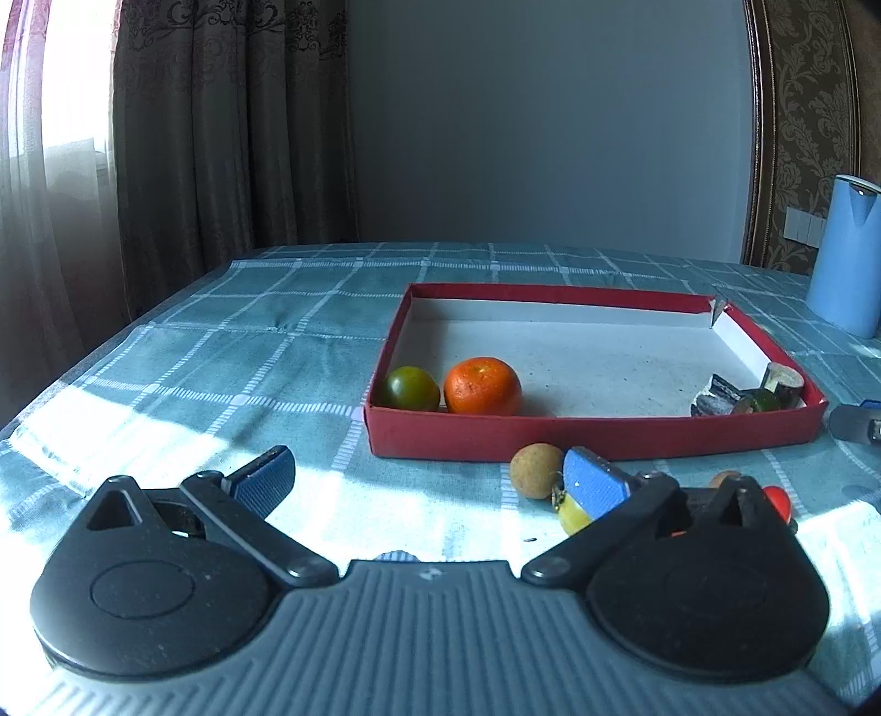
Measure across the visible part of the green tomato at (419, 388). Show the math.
Physical size ~ 3.1 cm
Opposite edges: (384, 386), (439, 390)
Apparent size = sqrt((439 - 384)**2 + (390 - 386)**2) = 55 px
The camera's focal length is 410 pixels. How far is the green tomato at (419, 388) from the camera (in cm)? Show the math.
Depth = focal length * physical size / apparent size = 410 * 3.1 / 55 = 23.1 cm
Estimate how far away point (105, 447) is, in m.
0.202
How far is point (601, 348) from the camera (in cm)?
31.8
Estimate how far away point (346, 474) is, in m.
0.203
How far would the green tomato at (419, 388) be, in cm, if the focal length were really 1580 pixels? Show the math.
Depth = focal length * physical size / apparent size = 1580 * 3.1 / 55 = 89.1 cm
